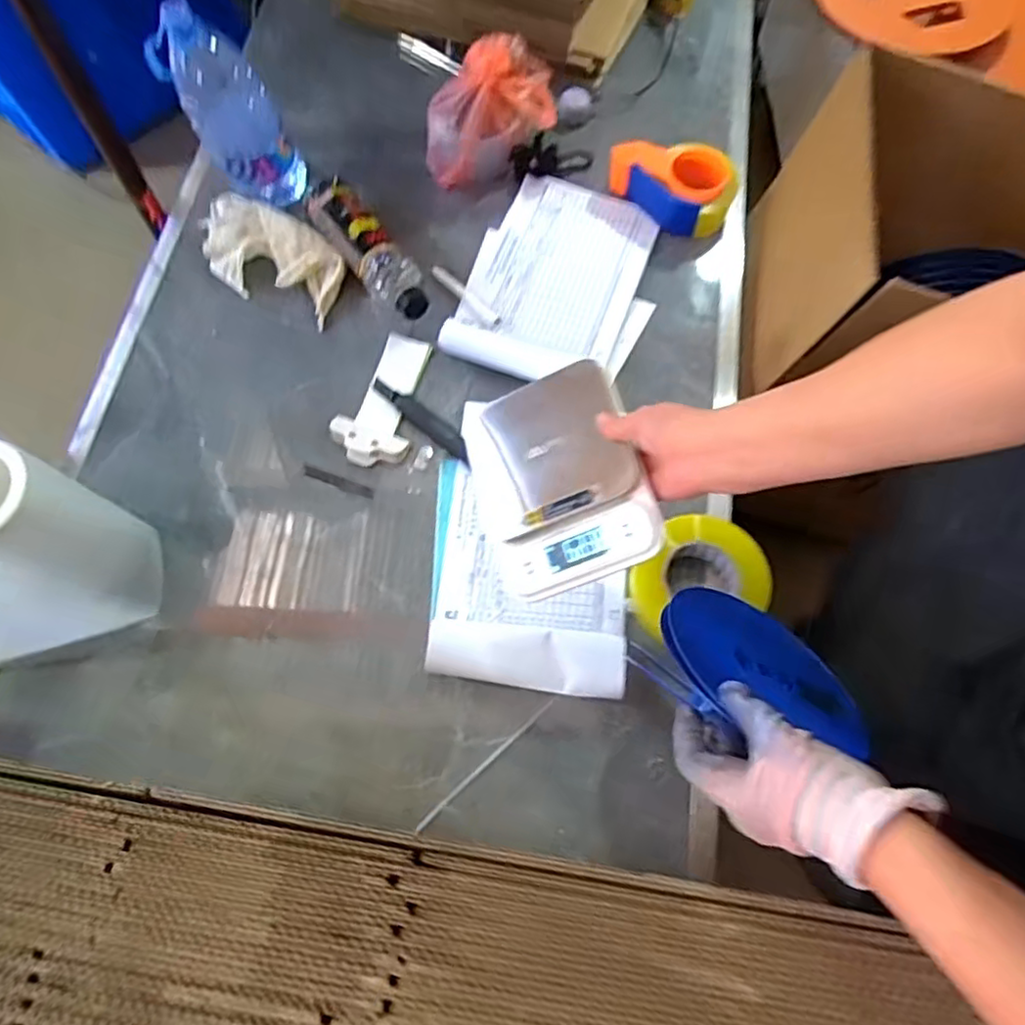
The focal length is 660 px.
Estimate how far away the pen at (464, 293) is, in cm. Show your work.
Edges: (432, 266), (496, 324)
Physical span parallel to the image plane ≈ 11.2 cm
Span in the image = √((496 − 432)² + (324 − 266)²) = 86 px
Depth = focal length × physical span ÷ span in the image = 660 × 11.2 ÷ 86 = 86.0 cm
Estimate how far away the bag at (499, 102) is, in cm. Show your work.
Edges: (489, 33), (488, 182)
Physical span parallel to the image plane ≈ 19.8 cm
Span in the image = √((489 − 488)² + (182 − 33)²) = 149 px
Depth = focal length × physical span ÷ span in the image = 660 × 19.8 ÷ 149 = 87.7 cm
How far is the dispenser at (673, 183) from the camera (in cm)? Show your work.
Edges: (609, 187), (738, 187)
Physical span parallel to the image plane ≈ 17.4 cm
Span in the image = 738 − 609 = 129 px
Depth = focal length × physical span ÷ span in the image = 660 × 17.4 ÷ 129 = 89.0 cm
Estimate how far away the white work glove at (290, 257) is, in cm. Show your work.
Edges: (203, 224), (343, 284)
Physical span parallel to the image plane ≈ 20.4 cm
Span in the image = √((343 − 203)² + (284 − 224)²) = 152 px
Depth = focal length × physical span ÷ span in the image = 660 × 20.4 ÷ 152 = 88.6 cm
